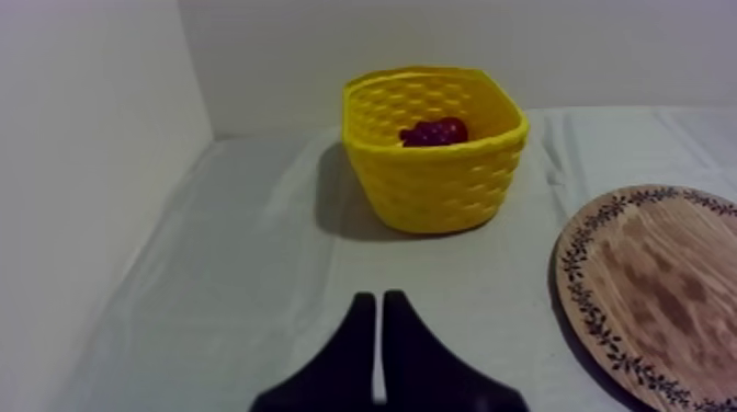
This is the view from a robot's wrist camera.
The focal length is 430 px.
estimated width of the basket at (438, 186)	17.4cm.
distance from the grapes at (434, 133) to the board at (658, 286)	32.0cm.
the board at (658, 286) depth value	33.3cm.
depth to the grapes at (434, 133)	52.1cm.
